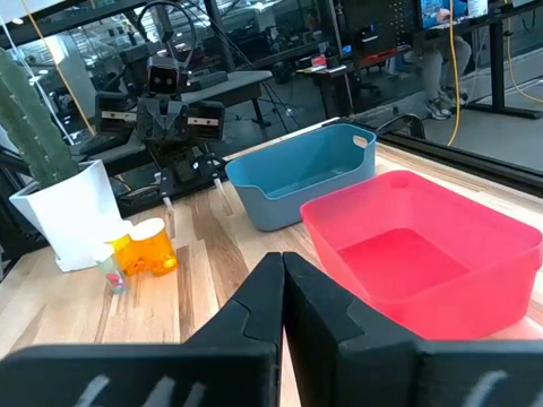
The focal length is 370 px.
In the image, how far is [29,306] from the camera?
49.9 centimetres

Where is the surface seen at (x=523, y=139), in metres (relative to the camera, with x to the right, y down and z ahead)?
(1.650, -0.421, 2.485)

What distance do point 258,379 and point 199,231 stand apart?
1.809 feet

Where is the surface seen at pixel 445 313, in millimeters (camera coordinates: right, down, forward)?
(119, 76, 257)

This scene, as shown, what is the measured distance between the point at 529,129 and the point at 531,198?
2687 millimetres

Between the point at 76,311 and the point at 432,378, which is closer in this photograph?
the point at 432,378

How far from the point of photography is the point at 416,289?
333 mm

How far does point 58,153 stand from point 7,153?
17.3 centimetres

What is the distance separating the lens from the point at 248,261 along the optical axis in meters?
0.453

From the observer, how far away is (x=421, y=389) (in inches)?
1.46

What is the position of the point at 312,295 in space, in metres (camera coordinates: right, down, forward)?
(0.008, 0.019, 0.076)

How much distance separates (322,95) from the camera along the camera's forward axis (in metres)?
2.844

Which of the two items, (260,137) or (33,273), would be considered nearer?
(33,273)

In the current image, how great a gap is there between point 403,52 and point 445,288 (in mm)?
2498

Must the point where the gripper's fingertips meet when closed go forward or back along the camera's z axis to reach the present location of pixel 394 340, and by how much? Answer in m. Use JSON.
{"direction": "back", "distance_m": 0.051}

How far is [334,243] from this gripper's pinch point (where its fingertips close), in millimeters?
320

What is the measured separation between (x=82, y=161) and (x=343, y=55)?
2.012m

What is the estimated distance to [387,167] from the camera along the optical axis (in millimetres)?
595

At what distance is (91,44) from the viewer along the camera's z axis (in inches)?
125.64

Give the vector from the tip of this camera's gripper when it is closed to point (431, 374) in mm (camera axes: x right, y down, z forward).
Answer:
(11, -2, -73)

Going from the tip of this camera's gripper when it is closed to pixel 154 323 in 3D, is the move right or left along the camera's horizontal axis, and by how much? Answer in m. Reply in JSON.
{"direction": "left", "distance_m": 0.132}

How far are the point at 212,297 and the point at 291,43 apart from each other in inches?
137.35

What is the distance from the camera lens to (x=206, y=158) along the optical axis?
766mm

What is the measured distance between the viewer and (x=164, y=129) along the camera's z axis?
0.523 metres

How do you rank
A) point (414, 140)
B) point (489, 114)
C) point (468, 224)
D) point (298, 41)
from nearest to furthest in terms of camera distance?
point (468, 224) → point (414, 140) → point (489, 114) → point (298, 41)

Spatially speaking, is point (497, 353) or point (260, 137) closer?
point (497, 353)

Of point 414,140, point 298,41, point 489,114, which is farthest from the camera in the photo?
point 298,41
